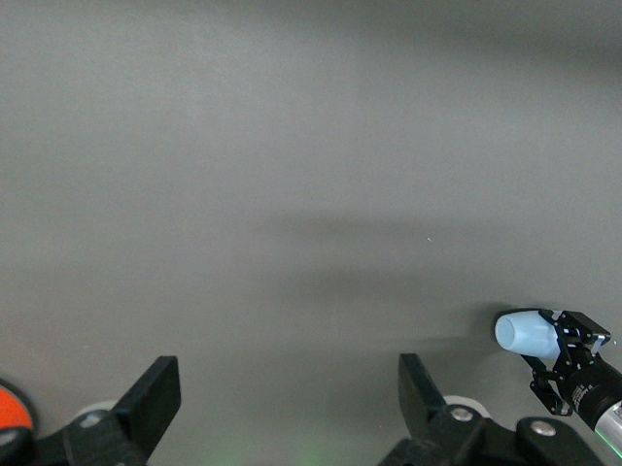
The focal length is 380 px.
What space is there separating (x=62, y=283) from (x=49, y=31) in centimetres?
33.2

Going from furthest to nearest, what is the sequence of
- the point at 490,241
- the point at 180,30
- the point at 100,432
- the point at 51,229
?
the point at 490,241, the point at 51,229, the point at 180,30, the point at 100,432

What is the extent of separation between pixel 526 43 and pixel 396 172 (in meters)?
0.245

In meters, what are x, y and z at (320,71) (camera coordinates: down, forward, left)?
(-0.219, 0.495, -0.008)

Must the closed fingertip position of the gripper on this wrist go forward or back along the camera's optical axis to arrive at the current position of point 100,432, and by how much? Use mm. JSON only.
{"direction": "back", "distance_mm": 65}

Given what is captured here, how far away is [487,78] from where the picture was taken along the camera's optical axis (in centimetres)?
51.7

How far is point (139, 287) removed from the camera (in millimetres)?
552

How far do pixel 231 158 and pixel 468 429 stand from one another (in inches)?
18.56

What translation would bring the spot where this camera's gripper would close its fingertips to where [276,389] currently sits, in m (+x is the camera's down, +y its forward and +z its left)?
(0.190, 0.456, 0.052)

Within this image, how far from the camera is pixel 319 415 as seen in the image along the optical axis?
64.2cm

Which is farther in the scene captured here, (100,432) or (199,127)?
(199,127)

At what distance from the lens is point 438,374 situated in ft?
2.108

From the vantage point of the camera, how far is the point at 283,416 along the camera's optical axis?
2.089ft

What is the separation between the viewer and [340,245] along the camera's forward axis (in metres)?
0.563

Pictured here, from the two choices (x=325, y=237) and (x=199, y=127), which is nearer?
(x=199, y=127)

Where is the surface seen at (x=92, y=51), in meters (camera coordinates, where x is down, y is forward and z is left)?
(-0.231, 0.465, 0.276)

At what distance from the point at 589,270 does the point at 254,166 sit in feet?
1.857

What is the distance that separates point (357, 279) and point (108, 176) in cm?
38.2

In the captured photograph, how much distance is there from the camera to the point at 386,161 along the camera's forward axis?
1.757 feet

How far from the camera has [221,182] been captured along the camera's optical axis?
1.713 feet

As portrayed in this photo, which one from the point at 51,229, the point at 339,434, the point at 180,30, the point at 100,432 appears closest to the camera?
the point at 100,432

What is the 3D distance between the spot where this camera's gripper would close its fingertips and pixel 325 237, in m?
0.399

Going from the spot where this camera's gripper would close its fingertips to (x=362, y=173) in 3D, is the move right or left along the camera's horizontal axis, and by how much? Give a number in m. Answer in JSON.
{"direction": "right", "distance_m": 0.080}

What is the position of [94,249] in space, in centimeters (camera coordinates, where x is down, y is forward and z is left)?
(1.7, 53.1, 31.1)

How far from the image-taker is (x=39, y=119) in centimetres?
48.0

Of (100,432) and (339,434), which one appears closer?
(100,432)

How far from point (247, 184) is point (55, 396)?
1.494ft
